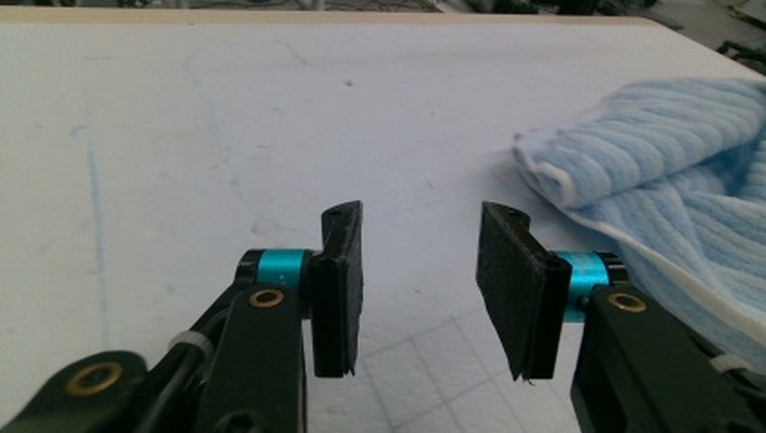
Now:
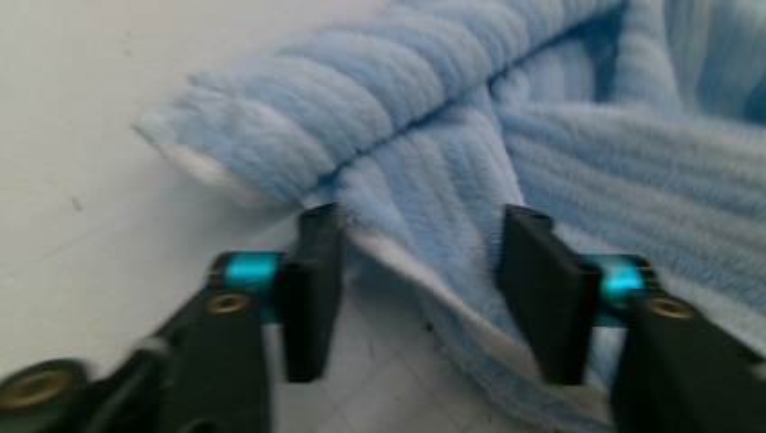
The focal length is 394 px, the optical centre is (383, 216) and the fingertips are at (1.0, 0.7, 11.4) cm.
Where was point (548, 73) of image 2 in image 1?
[698, 179]
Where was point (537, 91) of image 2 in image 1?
[695, 187]
